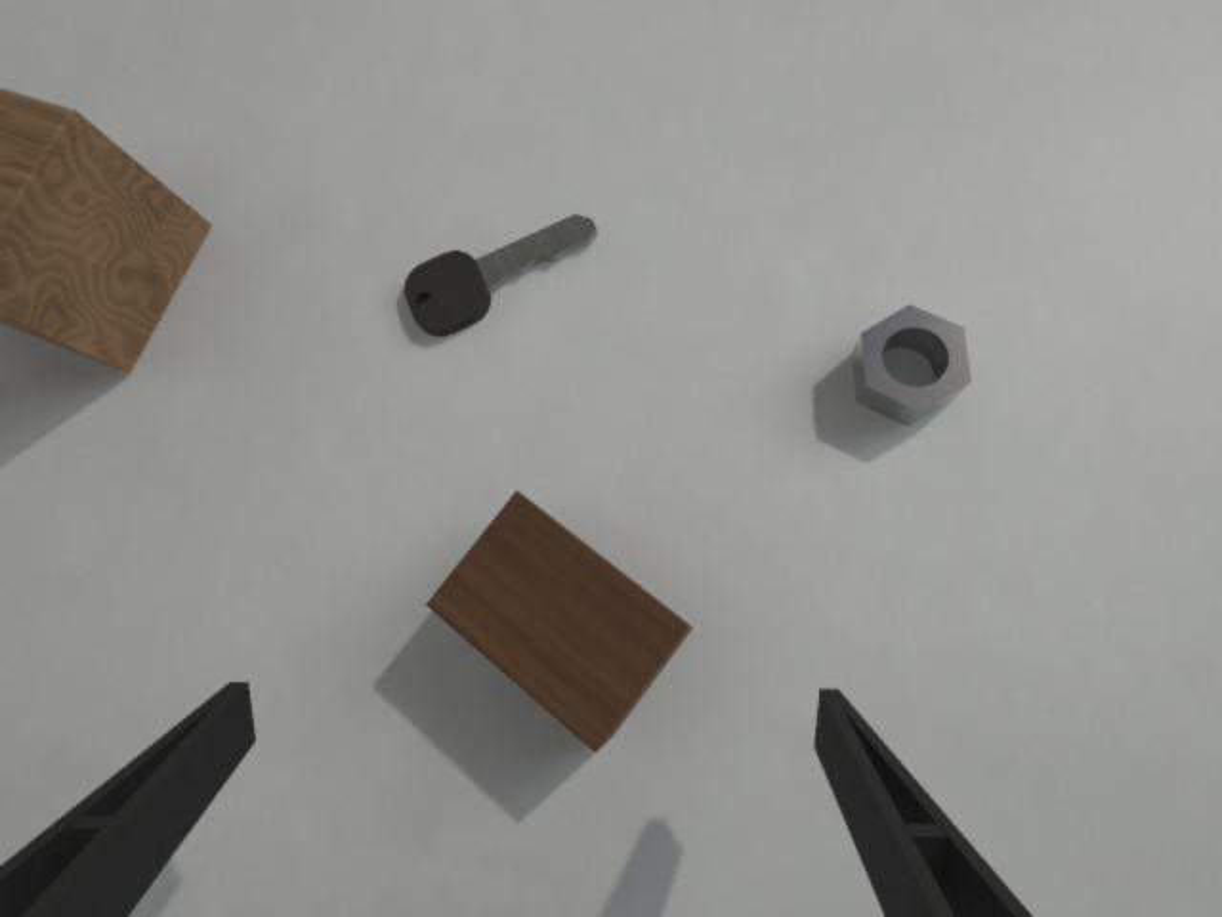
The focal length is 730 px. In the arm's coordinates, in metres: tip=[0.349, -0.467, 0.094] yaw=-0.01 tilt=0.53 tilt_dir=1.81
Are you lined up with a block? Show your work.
Block: at (560, 619)
Spot straight below the gripper: (557, 706)
Gap right in the image ~ 0.001 m
Gap up in the image ~ 0.014 m
Image right, in the arm's axes = (cos(yaw), sin(yaw)) = (cos(-0.01), sin(-0.01)) = (1.000, -0.010)
Image up, in the arm's axes = (-sin(yaw), cos(yaw)) = (0.010, 1.000)
Move = gap right * image right + gap up * image up = 0.001 * (1.000, -0.010) + 0.014 * (0.010, 1.000) = (0.001, 0.014) m
Goal = tip + move = (0.349, -0.467) + (0.001, 0.014) = (0.350, -0.453) m
Distance to move = sqrt(0.001**2 + 0.014**2) = 0.014 m
Lined up (within 0.02 m)? 0.014 < 0.02, so yes
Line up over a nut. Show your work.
Nut: at (923, 341)
Spot straight below the gripper: (557, 706)
Gap right in the image ~ 0.069 m
Gap up in the image ~ 0.070 m
Image right, in the arm's axes = (cos(yaw), sin(yaw)) = (cos(-0.01), sin(-0.01)) = (1.000, -0.010)
Image up, in the arm's axes = (-sin(yaw), cos(yaw)) = (0.010, 1.000)
Move = gap right * image right + gap up * image up = 0.069 * (1.000, -0.010) + 0.070 * (0.010, 1.000) = (0.070, 0.069) m
Goal = tip + move = (0.349, -0.467) + (0.070, 0.069) = (0.419, -0.398) m
Distance to move = sqrt(0.070**2 + 0.069**2) = 0.098 m
Lined up before the move (within 0.02 m)? 0.098 >= 0.02, so no
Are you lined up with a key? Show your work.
Key: at (480, 277)
Spot straight below the gripper: (557, 706)
Gap right in the image ~ -0.024 m
Gap up in the image ~ 0.091 m
Image right, in the arm's axes = (cos(yaw), sin(yaw)) = (cos(-0.01), sin(-0.01)) = (1.000, -0.010)
Image up, in the arm's axes = (-sin(yaw), cos(yaw)) = (0.010, 1.000)
Move = gap right * image right + gap up * image up = -0.024 * (1.000, -0.010) + 0.091 * (0.010, 1.000) = (-0.023, 0.091) m
Goal = tip + move = (0.349, -0.467) + (-0.023, 0.091) = (0.326, -0.376) m
Distance to move = sqrt((-0.023)**2 + 0.091**2) = 0.094 m
Lined up (within 0.02 m)? 0.094 >= 0.02, so no
